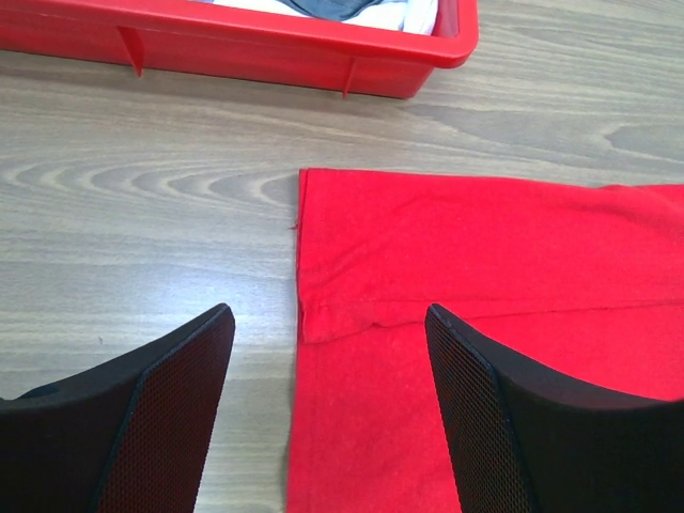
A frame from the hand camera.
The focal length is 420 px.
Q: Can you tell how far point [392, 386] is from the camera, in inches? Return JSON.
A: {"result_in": 11.3}
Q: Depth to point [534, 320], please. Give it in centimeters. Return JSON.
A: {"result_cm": 31.6}
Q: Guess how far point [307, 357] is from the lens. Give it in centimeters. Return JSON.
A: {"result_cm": 28.0}
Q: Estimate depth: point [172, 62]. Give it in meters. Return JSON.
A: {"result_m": 0.291}
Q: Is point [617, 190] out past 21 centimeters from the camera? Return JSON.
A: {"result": true}
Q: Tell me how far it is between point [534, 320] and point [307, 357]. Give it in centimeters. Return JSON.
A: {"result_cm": 17.4}
